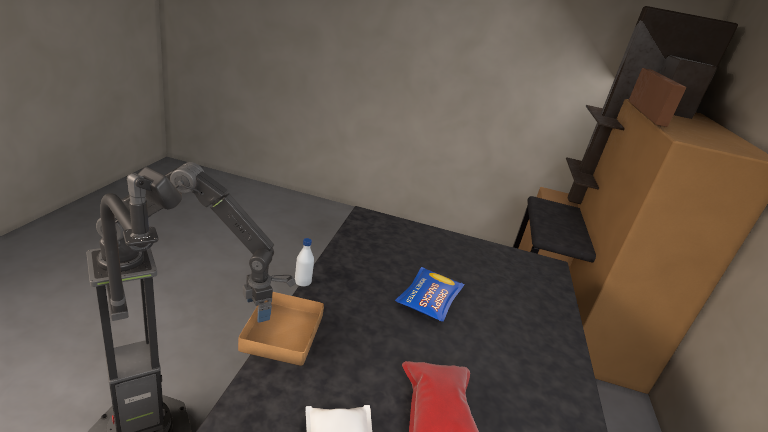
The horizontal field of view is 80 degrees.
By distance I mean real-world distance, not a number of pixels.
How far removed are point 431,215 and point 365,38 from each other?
154.6cm

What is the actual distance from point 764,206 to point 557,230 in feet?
3.38

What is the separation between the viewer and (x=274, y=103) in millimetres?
3926

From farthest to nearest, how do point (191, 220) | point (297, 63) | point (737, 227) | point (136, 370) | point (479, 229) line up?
point (479, 229), point (297, 63), point (191, 220), point (737, 227), point (136, 370)

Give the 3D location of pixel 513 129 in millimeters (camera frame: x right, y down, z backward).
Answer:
(999, -667, -3562)

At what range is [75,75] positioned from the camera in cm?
318.8

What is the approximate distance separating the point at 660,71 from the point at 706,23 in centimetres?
32.8

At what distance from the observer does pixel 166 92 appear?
4.12 m

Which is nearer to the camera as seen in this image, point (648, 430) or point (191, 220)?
point (648, 430)

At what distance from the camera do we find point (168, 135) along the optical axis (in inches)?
169.53

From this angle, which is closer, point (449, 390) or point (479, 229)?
point (449, 390)

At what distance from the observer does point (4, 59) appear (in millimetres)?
2691

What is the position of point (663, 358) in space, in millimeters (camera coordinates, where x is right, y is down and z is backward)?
(1558, 794, -2574)

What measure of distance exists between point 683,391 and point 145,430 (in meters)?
2.55

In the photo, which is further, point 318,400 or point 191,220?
point 191,220

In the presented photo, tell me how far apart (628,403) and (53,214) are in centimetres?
392.5

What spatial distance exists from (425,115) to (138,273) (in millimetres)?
2643

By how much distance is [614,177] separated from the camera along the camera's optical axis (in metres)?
2.75

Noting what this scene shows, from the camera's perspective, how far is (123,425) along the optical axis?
176.7cm

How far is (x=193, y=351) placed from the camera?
2.41m

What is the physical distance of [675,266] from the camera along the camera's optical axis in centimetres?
233.7

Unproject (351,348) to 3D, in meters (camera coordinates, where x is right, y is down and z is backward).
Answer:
(-0.112, 0.458, -1.598)

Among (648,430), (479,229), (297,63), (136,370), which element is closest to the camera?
(136,370)
